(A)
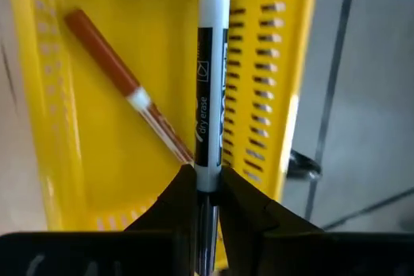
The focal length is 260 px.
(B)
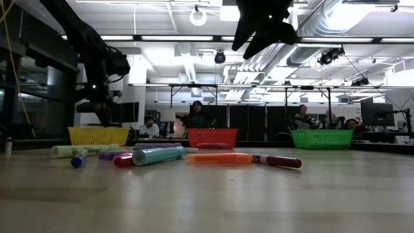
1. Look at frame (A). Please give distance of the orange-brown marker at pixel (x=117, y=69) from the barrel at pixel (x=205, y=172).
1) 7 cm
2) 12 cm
1) 7 cm
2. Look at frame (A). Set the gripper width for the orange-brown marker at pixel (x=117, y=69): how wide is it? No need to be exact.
1 cm.
